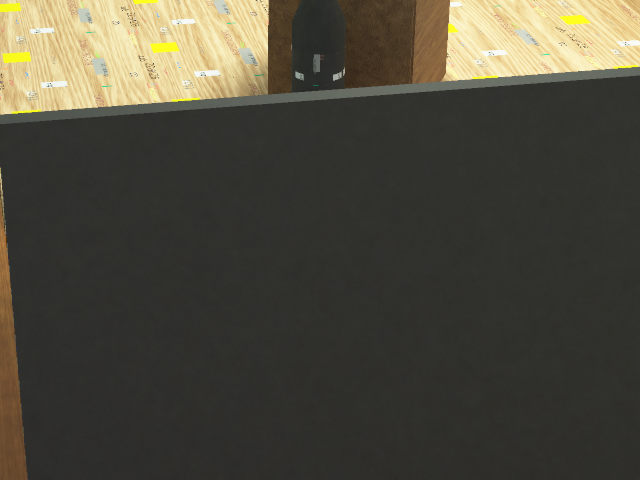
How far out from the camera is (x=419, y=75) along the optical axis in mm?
2301

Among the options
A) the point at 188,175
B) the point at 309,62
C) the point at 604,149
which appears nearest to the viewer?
the point at 188,175

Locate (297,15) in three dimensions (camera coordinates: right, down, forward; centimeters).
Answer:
(-3.1, -31.3, 216.6)

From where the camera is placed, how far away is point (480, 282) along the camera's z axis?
4.825 ft

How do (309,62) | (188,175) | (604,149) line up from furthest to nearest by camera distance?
1. (309,62)
2. (604,149)
3. (188,175)

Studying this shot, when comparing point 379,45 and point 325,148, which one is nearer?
point 325,148

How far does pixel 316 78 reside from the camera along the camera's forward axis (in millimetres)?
2183

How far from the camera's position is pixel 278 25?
2.27 metres

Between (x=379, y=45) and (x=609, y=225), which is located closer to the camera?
(x=609, y=225)

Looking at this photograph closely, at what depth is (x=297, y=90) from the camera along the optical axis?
220.6cm

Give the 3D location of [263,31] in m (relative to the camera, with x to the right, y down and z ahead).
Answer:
(-0.097, -0.358, 2.667)

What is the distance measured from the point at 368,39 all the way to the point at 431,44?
15.2cm

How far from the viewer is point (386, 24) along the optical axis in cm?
222.3

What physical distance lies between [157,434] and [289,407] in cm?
12.8

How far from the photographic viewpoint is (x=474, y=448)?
5.129ft

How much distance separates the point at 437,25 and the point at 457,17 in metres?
0.38

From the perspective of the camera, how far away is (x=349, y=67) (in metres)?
2.27

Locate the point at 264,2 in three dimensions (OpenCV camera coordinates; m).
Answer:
(-0.100, -0.427, 2.797)

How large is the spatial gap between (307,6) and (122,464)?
34.71 inches

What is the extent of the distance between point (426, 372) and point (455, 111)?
0.898ft

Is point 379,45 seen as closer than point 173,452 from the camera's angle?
No

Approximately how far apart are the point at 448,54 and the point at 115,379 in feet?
4.28

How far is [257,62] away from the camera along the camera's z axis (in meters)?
2.54
